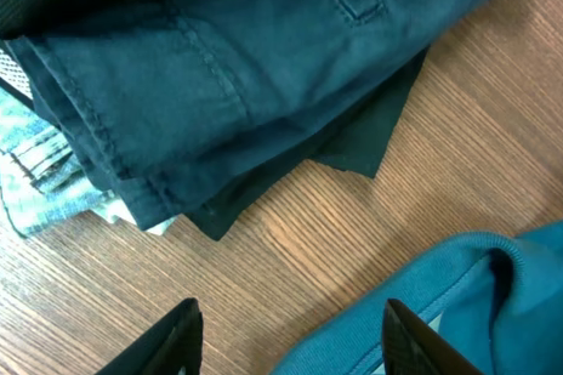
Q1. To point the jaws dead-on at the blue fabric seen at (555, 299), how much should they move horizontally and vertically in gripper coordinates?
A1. Move the gripper 134 mm right and 72 mm down.

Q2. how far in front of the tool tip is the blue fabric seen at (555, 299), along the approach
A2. Close to 83 mm.

